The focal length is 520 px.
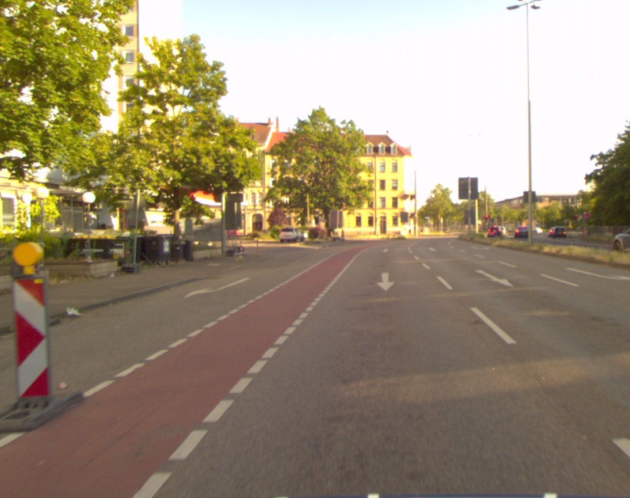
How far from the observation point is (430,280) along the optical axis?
51.1ft

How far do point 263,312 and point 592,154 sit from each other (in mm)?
53146

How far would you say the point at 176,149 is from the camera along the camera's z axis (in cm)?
2695

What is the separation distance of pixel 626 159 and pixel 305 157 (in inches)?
1367

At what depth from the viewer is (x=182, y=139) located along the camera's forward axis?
967 inches

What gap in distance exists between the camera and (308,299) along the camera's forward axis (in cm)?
1252

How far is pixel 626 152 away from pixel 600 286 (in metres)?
40.9

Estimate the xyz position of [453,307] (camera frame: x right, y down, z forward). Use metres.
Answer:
(2.86, 1.17, 10.39)

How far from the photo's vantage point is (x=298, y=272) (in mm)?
19978

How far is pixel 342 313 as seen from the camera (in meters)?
10.3

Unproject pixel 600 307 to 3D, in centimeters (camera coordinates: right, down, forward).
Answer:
(557, 112, 957)

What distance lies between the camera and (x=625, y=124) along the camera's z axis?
51.0 metres

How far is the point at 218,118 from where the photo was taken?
86.4 feet

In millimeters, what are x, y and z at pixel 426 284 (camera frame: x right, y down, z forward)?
(3233, 981, 14518)

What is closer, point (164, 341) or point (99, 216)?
point (164, 341)

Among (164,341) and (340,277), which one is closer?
(164,341)

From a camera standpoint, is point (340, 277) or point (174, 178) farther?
point (174, 178)

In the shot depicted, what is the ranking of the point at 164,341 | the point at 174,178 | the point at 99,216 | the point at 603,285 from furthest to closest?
the point at 99,216
the point at 174,178
the point at 603,285
the point at 164,341

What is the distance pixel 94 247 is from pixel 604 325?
654 inches

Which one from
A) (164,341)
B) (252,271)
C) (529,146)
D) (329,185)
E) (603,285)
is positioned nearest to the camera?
(164,341)

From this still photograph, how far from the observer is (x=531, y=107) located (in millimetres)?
28638

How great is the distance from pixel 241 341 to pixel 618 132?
183 feet

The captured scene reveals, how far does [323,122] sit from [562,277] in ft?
178
